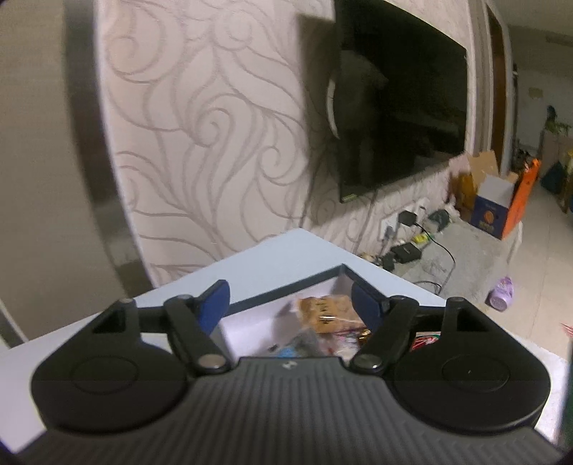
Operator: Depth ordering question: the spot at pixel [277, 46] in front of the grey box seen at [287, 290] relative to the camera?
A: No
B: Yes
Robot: A
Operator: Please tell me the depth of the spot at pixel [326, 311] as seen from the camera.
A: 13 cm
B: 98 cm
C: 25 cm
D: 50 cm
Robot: C
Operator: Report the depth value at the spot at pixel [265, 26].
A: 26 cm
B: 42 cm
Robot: B
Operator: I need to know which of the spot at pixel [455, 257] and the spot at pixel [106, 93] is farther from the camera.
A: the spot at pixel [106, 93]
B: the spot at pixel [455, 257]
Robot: B
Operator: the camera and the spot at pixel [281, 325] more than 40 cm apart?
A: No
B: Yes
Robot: A
